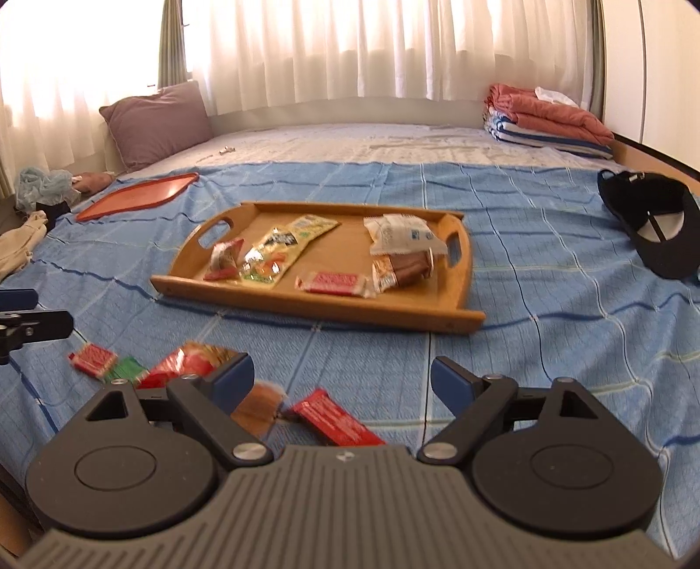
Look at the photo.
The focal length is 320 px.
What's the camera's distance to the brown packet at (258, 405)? about 21.2 centimeters
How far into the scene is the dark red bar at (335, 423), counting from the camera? about 20.4 centimeters
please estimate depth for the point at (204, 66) about 148.7 centimeters
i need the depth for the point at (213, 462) about 5.1 centimeters
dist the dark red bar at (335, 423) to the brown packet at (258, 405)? about 5.5 centimeters
